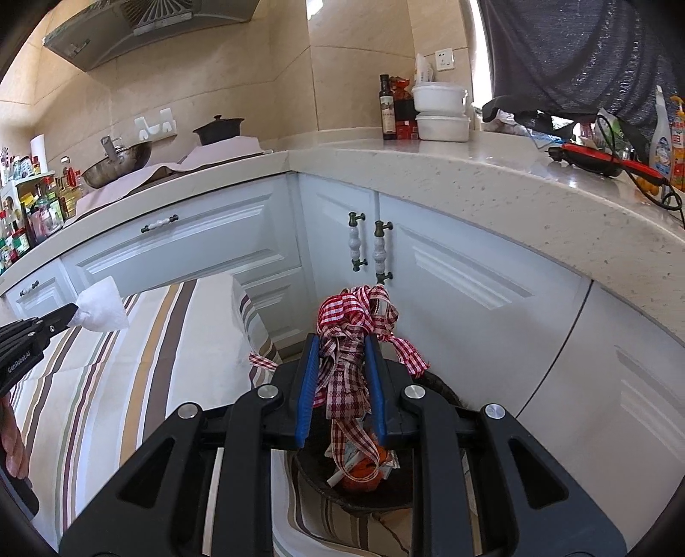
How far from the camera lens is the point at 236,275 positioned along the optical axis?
0.79 meters

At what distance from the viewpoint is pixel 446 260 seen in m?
0.33

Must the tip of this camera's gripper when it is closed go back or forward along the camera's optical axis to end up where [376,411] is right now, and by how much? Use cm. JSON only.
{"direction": "back", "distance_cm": 5.7}

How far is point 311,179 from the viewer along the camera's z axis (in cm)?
65.3

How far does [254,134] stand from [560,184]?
4.174ft

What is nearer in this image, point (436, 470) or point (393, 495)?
point (436, 470)

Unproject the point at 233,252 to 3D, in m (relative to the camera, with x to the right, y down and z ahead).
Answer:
(-0.331, -0.073, 0.751)

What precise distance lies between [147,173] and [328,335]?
79.1 cm

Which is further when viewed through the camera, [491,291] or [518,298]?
[491,291]

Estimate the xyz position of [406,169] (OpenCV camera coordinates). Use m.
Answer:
(0.077, -0.130, 0.296)

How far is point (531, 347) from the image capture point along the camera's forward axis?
235mm

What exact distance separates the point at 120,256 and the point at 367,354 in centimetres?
80.8

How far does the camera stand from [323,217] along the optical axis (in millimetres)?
665

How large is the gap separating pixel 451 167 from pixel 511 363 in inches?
9.53

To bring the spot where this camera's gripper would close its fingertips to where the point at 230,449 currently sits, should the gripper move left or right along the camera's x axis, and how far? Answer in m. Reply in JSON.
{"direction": "left", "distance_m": 0.029}

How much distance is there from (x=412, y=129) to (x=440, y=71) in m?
0.29

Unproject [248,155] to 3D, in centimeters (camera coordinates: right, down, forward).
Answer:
(-27.2, -34.7, 66.7)

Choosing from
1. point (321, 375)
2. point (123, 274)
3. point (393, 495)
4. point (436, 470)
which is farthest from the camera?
point (123, 274)

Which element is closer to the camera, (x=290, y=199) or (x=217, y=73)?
(x=290, y=199)

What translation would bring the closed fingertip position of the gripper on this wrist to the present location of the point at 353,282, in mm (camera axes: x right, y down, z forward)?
(24, -24, 492)

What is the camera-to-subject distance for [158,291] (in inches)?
16.68

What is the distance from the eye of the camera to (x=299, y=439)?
63 millimetres

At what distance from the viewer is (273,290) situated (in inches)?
34.49

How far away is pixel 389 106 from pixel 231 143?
536mm

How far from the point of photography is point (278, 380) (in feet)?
0.28

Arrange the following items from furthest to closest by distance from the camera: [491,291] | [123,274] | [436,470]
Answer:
[123,274], [491,291], [436,470]

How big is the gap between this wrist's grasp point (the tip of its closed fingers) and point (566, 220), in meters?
0.19
